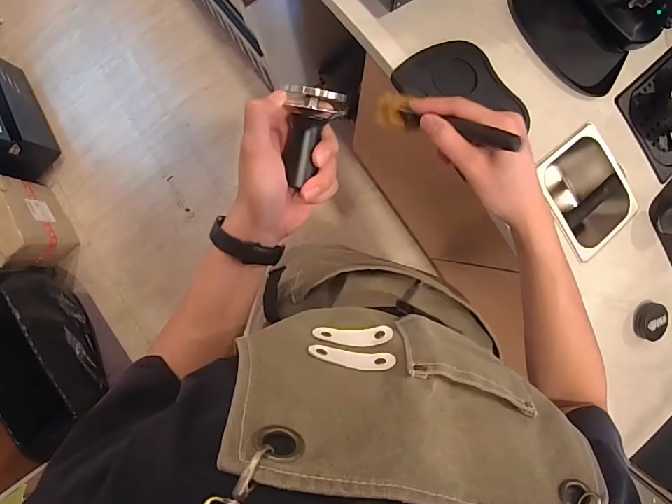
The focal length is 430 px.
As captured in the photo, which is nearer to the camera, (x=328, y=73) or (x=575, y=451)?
(x=575, y=451)

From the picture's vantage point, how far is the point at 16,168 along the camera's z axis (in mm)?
1263

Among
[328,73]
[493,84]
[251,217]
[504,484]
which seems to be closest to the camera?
[504,484]

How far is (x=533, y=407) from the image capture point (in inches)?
11.51

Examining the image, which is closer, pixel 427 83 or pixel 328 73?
pixel 427 83

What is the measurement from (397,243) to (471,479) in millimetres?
1282

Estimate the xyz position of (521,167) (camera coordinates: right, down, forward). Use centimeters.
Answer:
(16.3, -7.2, 34.6)

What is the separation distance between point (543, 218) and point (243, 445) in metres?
0.312

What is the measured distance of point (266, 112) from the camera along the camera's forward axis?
1.073ft

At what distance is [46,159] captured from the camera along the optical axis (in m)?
1.431

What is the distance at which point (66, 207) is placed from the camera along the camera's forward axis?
1.474 m

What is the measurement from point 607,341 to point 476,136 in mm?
489

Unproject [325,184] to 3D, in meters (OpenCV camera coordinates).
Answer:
(-0.009, -0.059, 0.370)

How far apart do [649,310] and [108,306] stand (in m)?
1.650

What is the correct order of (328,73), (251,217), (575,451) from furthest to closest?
(328,73) > (251,217) > (575,451)

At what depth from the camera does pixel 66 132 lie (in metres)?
1.454

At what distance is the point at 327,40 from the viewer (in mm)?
1136

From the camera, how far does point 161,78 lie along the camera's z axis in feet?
4.809

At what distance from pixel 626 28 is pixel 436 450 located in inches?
29.25

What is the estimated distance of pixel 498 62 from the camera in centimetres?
58.7

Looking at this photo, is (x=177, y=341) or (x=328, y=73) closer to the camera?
(x=177, y=341)

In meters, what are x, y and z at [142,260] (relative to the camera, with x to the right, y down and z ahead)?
(-0.712, 0.036, 1.477)

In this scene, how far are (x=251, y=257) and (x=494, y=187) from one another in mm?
221
